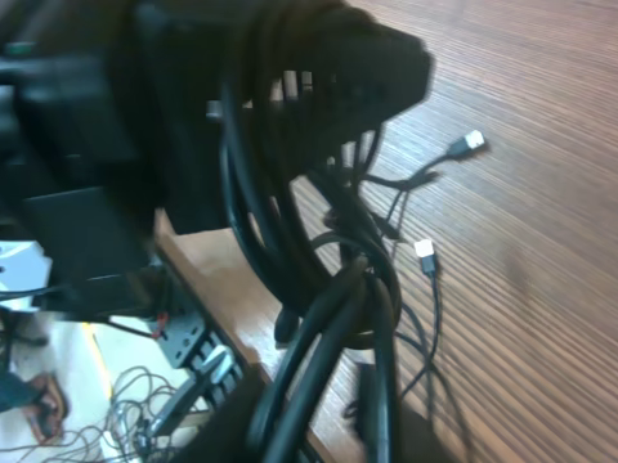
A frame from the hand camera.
Question: Tell me the distance between the surface at <327, 104> and the surface at <7, 73>. (Unit: centimetres)
Answer: 7.1

Question: Which is closer to where the photo was taken from, the surface at <43, 112> or the surface at <74, 418>?
Answer: surface at <43, 112>

Question: From this vantage point, how far off is the surface at <345, 135> (centimetres)?
Answer: 12.1

Question: Compute the depth of the surface at <251, 349> in camera coordinates. (Unit: centimetres)
Answer: 45.0

